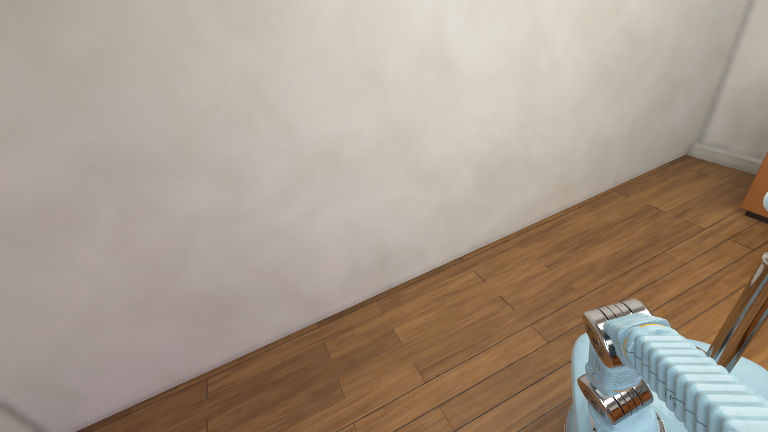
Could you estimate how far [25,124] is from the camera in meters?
1.117

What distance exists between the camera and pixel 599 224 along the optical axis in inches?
91.98

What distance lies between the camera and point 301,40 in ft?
4.359

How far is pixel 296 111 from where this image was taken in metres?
1.442

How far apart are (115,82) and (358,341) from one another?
5.069 feet

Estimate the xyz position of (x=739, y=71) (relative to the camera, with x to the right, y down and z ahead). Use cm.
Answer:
(255.0, -103.7, 247.7)

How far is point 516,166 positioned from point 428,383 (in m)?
1.344

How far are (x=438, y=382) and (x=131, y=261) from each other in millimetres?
1453

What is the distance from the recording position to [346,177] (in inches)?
66.14

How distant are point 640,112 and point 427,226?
1720mm

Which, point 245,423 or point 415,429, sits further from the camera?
point 245,423

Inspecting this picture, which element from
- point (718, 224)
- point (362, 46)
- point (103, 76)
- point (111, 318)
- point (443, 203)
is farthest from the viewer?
point (718, 224)

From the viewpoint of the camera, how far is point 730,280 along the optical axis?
1816mm

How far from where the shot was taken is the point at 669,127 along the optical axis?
2.593 meters

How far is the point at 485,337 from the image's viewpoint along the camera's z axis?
1.776 meters

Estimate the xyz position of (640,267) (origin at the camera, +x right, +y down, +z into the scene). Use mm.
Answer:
(1472, 296, 1982)

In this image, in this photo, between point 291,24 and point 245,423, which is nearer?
point 291,24

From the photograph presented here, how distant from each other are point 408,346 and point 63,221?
1566 millimetres

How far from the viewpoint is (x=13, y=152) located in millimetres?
1137

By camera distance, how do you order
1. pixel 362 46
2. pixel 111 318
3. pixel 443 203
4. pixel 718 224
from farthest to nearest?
1. pixel 718 224
2. pixel 443 203
3. pixel 111 318
4. pixel 362 46

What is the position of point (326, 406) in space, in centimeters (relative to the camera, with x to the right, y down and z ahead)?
(-26.9, 89.1, 161.5)

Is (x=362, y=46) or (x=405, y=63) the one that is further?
(x=405, y=63)

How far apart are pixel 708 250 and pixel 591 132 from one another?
948mm
